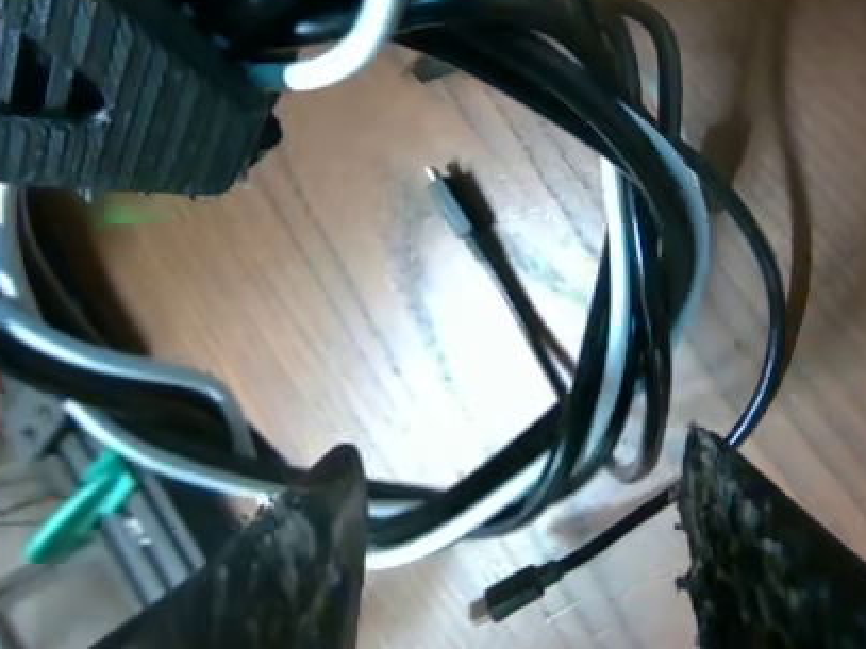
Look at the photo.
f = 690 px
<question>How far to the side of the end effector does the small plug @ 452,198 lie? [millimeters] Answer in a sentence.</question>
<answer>The off-center distance of the small plug @ 452,198 from the gripper centerline is 20 millimeters left.</answer>
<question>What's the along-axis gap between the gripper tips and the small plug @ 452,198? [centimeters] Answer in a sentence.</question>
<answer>The forward offset of the small plug @ 452,198 from the gripper's fingertips along the gripper's axis is 15.5 centimeters.</answer>
